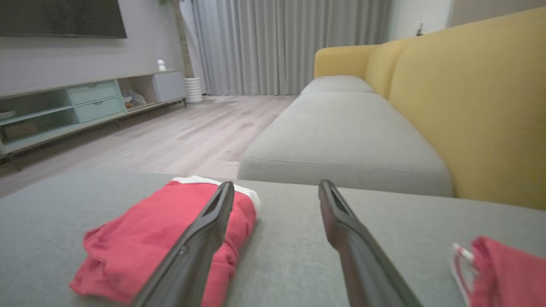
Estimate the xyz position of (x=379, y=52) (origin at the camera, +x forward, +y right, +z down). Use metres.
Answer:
(1.695, 0.866, -0.970)

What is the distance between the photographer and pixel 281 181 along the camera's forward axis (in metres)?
0.570

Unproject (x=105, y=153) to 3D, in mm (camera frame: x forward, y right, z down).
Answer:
(1571, -1274, -133)

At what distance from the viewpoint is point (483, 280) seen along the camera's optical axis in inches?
6.41

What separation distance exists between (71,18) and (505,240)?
2946 mm

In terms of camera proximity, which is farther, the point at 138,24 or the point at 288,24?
the point at 288,24

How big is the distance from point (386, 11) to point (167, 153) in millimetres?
3236

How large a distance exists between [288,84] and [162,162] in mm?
2669

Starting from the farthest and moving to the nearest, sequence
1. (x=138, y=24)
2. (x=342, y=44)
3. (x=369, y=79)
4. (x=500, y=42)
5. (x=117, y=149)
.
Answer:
(x=342, y=44) > (x=138, y=24) > (x=369, y=79) > (x=117, y=149) > (x=500, y=42)

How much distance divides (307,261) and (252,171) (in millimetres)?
395

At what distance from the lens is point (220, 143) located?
1.623 meters

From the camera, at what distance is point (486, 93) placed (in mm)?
444

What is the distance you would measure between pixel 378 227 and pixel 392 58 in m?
1.440

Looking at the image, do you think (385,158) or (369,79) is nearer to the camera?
(385,158)

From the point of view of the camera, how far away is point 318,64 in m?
2.639

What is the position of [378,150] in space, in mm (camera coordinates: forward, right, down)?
(551, 275, -53)

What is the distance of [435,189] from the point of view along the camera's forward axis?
19.53 inches

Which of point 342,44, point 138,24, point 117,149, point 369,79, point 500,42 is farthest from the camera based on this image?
point 342,44

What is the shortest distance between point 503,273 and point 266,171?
477 millimetres

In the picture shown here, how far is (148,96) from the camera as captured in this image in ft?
8.081

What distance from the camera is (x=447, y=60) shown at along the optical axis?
0.642m

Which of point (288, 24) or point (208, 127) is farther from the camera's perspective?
point (288, 24)

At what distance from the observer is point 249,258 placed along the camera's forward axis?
9.10 inches
